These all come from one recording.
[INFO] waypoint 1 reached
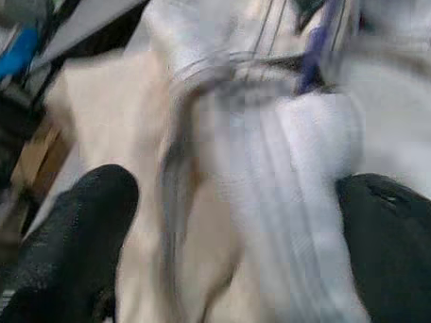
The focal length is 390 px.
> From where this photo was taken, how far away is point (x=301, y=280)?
8.4 cm
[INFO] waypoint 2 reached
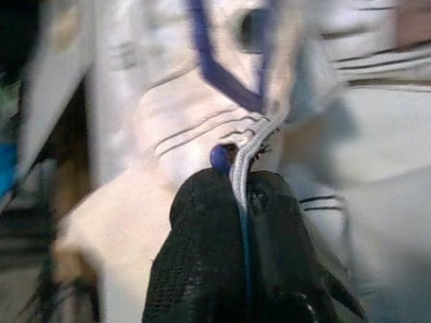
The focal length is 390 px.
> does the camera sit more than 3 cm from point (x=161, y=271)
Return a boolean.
true
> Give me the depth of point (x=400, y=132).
15.6 cm
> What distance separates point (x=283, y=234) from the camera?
6.8 cm
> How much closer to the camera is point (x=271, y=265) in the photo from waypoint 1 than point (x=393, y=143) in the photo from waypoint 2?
6.9 cm
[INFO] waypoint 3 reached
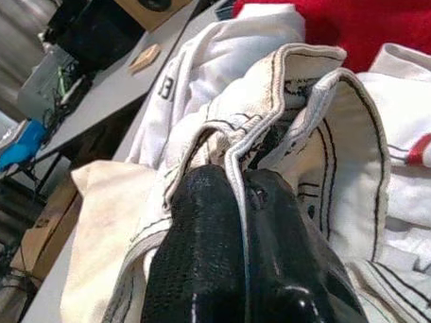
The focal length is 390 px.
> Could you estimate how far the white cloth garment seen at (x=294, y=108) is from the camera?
11.3 cm
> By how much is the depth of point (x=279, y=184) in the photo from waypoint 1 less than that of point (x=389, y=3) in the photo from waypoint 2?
8.5 cm
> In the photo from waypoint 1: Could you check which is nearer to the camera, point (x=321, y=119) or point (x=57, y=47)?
point (x=321, y=119)
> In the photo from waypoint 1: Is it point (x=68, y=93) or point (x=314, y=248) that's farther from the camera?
point (x=68, y=93)
